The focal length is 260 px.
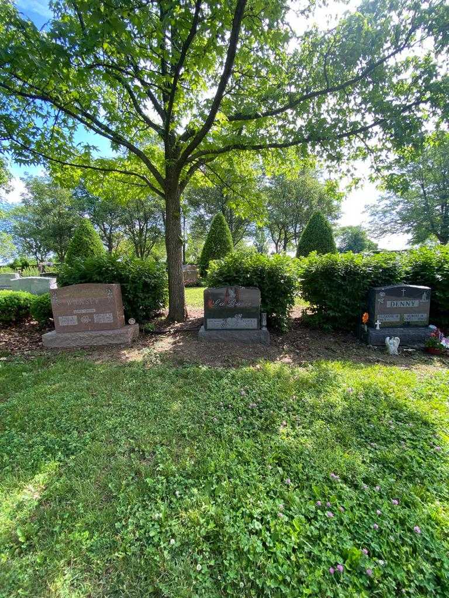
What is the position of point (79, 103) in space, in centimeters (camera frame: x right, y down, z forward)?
(-279, -375, 493)

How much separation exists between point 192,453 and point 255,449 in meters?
0.53

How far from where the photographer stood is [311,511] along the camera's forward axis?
1.63 m

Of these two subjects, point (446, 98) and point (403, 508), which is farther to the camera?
point (446, 98)

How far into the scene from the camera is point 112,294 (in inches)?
207

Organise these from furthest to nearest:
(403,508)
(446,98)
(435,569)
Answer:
(446,98) > (403,508) > (435,569)

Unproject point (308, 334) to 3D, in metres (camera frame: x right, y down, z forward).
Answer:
(1.84, 0.78, 5.64)

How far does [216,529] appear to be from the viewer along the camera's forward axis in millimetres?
1530

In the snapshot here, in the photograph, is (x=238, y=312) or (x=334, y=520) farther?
(x=238, y=312)

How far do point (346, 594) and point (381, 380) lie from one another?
8.69ft

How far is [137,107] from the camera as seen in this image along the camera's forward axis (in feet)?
17.2

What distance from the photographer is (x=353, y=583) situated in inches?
50.3

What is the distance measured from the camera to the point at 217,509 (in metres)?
1.65

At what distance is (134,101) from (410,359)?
692 centimetres

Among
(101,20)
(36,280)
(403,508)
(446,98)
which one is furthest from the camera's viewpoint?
(36,280)

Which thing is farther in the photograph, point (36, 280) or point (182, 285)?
point (36, 280)

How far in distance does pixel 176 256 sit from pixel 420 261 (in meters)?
5.44

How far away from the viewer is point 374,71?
4.57m

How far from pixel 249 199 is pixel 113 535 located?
23.0 feet

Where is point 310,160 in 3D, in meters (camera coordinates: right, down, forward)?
(2.27, -3.63, 6.75)

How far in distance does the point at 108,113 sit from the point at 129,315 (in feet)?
13.6

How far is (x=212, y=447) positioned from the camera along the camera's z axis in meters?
2.22

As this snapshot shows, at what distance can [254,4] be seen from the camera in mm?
3652
